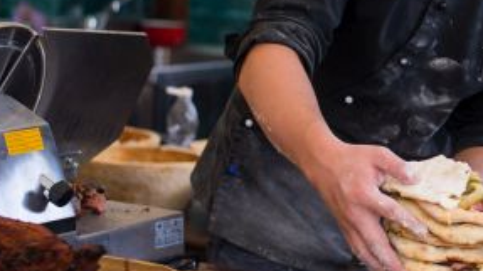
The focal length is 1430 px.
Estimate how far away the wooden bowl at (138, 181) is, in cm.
439.8
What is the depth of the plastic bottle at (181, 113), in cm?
537.1
